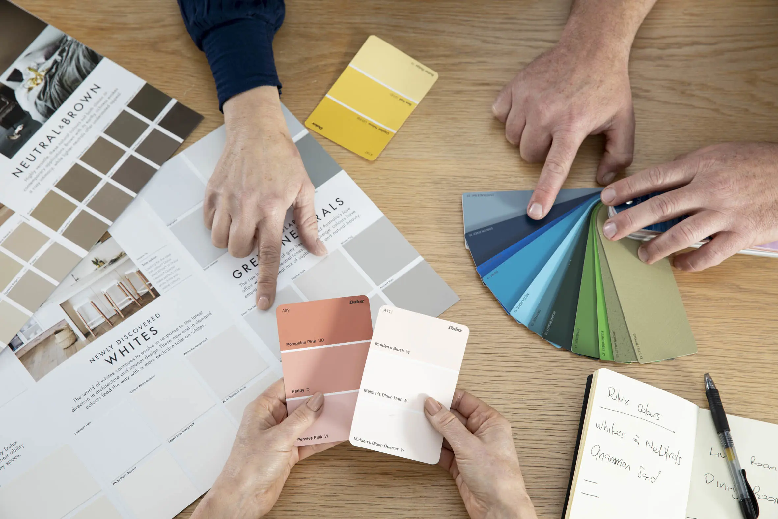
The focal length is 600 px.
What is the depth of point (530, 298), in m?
0.476
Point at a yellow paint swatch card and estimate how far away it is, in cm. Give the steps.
Position in the image: (372, 98)
Edges: (331, 140), (411, 57)
Size in the image = √((411 − 331)² + (140 − 57)²) = 115 px
Real size ≈ 10.2 cm
Depth = focal length × real size ÷ size in the image = 600 × 10.2 ÷ 115 = 53.2 cm
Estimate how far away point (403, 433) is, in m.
0.422
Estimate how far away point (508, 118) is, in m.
0.523
